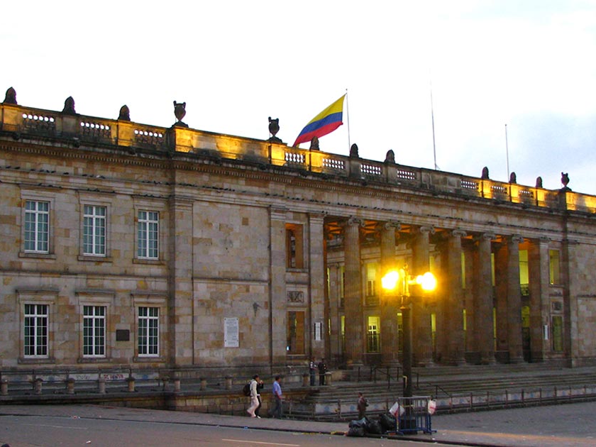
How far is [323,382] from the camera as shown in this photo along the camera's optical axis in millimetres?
42728

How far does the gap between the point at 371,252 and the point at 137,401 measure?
33.9 meters

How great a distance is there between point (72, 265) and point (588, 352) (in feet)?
117

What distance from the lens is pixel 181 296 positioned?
4098 centimetres

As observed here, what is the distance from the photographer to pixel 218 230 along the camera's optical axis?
42709mm

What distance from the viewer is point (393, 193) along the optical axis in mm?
50858

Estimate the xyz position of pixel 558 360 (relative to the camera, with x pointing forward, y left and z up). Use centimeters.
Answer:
(5928, -1553, -814)

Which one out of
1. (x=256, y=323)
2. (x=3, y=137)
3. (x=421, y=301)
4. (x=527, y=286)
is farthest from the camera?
(x=527, y=286)

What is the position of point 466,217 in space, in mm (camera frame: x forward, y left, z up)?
(55096, -9347, 335)

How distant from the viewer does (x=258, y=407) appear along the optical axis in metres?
35.2

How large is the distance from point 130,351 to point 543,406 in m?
18.7

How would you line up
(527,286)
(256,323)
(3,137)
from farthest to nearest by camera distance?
(527,286), (256,323), (3,137)

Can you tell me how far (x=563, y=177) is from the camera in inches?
2476

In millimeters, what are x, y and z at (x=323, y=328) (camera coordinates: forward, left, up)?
(45951, -1201, -4895)

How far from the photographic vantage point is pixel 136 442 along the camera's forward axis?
21.7 metres

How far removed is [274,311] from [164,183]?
299 inches

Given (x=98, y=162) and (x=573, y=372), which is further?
(x=573, y=372)

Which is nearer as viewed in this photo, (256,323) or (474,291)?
(256,323)

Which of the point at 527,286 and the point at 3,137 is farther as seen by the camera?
the point at 527,286

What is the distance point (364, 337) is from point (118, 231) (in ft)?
83.4

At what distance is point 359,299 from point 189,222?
1045 cm

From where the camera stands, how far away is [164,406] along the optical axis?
35422 millimetres

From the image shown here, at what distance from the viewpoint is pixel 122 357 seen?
39336mm
